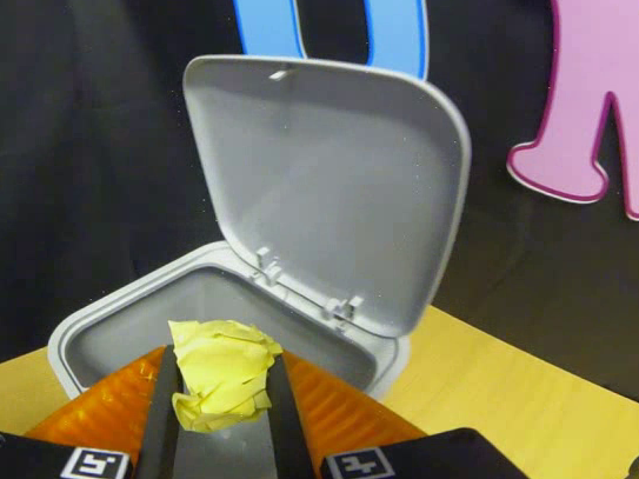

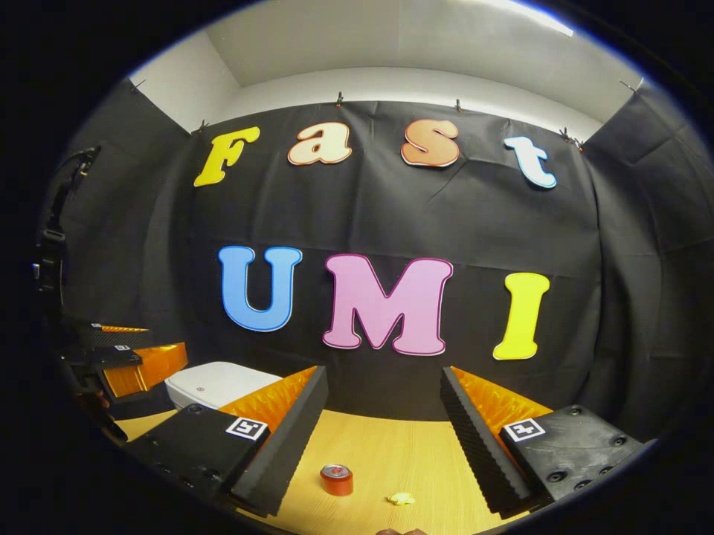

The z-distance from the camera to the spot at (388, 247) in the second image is 68 cm.
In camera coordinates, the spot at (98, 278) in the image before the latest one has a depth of 95 cm.
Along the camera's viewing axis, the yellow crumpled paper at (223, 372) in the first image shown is 12 cm out.
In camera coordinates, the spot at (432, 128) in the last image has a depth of 80 cm.
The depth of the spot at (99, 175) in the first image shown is 72 cm.
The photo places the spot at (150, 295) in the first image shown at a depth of 36 cm.
